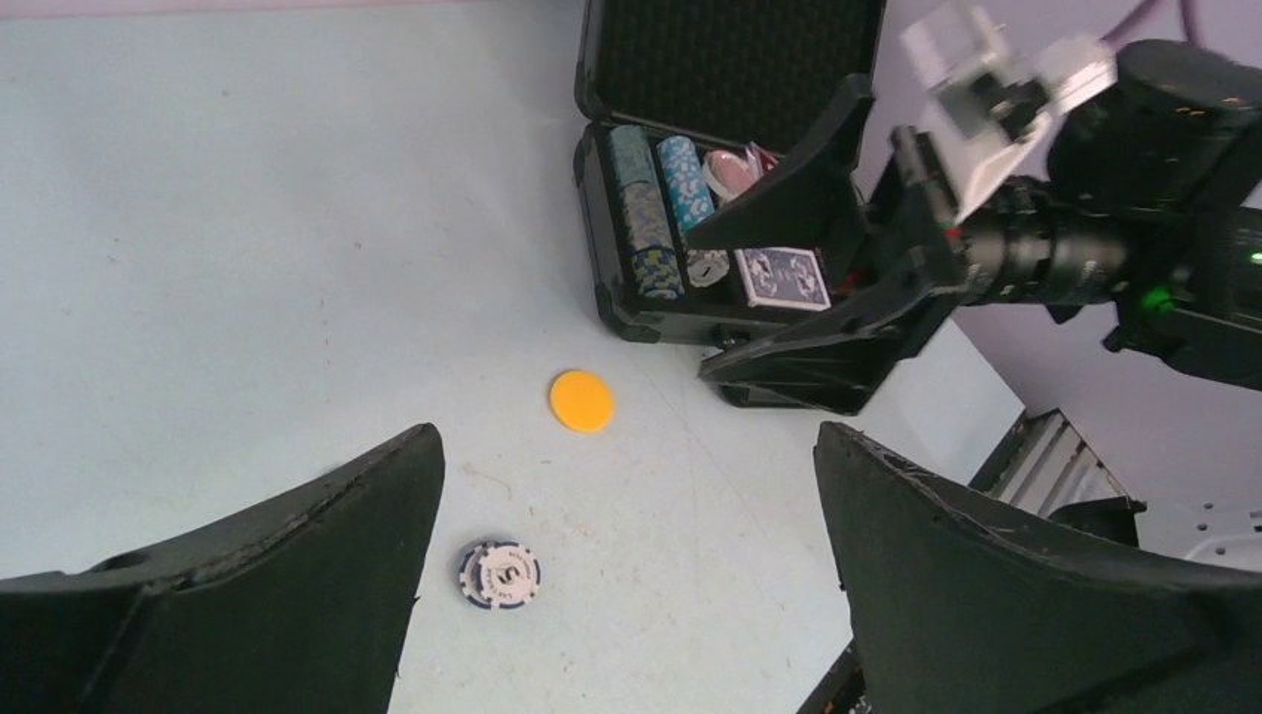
width of the round yellow disc in scene (inches): 2
